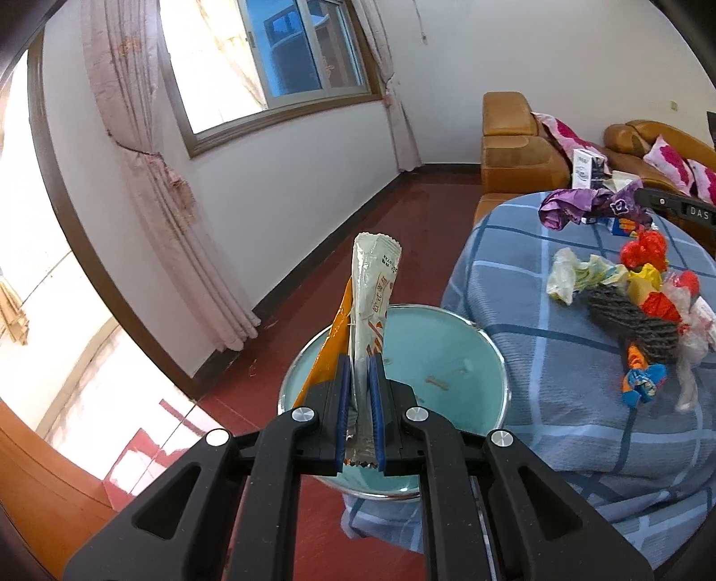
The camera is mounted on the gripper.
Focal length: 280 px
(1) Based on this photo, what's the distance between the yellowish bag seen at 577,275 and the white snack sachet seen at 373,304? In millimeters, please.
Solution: 258 millimeters
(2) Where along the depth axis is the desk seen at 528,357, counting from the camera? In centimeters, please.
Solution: 21.6 centimeters
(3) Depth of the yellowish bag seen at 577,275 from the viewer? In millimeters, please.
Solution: 239 millimeters
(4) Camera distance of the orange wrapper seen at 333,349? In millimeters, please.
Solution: 116 millimeters
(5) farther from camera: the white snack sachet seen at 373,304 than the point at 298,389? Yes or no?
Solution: no
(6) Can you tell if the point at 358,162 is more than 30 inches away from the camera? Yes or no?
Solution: yes
